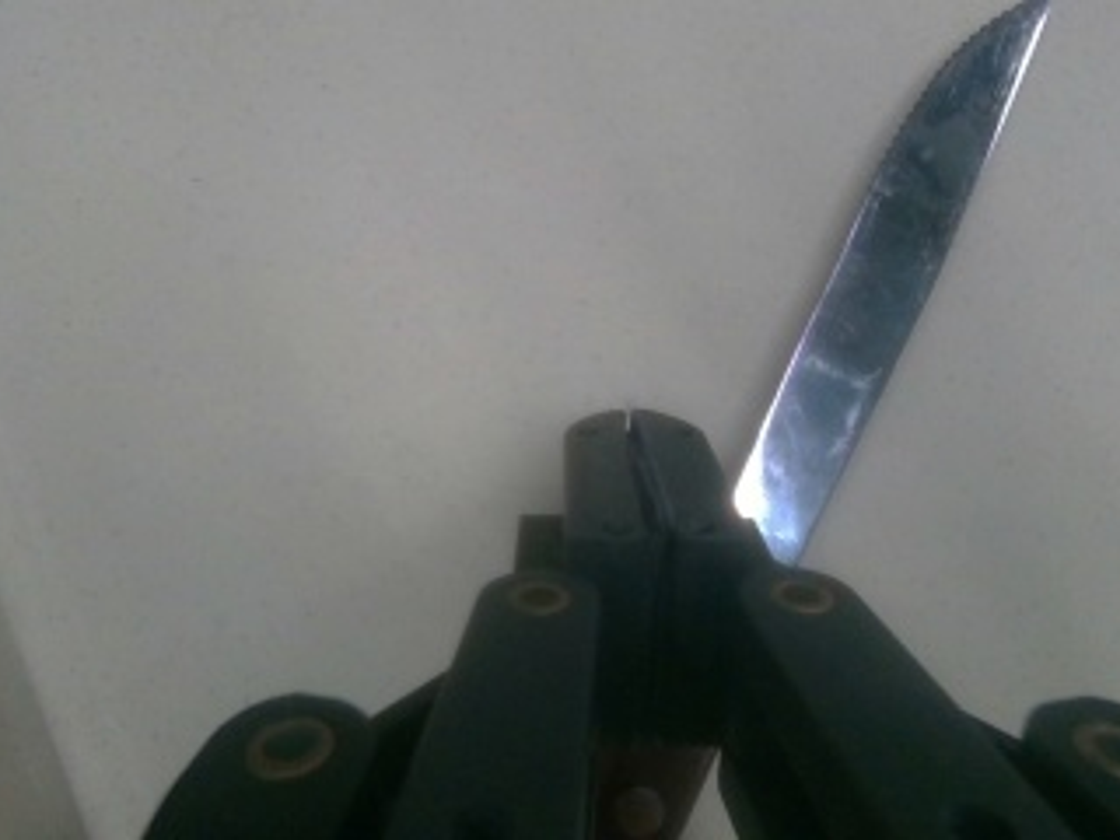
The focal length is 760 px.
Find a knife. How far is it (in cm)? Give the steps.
Pixel: (897, 246)
Endpoints: (844, 250), (930, 290)
Apparent span = sqrt((930 - 844)^2 + (290 - 250)^2) = 95 px
Physical span: about 1.5 cm
Depth = focal length * physical span / apparent span = 760 * 1.5 / 95 = 12.0 cm
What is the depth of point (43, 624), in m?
0.110
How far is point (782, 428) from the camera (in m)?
0.120
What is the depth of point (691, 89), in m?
0.129
